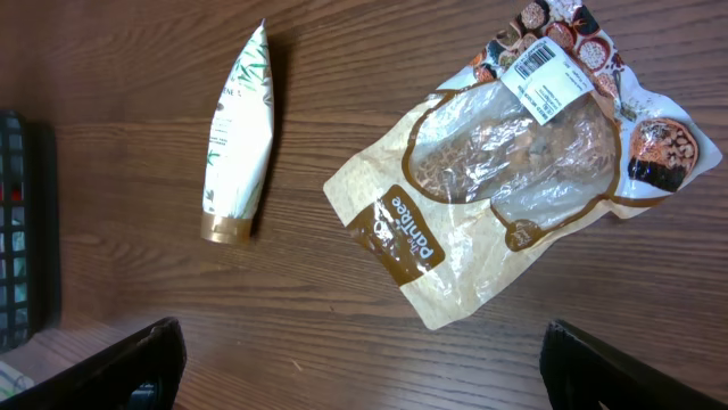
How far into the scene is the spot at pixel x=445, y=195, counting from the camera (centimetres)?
26.6
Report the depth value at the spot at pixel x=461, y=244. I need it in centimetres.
26.3
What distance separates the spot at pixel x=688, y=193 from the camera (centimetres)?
22.7
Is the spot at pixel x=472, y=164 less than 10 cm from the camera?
No.
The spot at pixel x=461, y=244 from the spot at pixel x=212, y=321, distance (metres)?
0.306
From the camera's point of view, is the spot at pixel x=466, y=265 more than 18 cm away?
Yes.
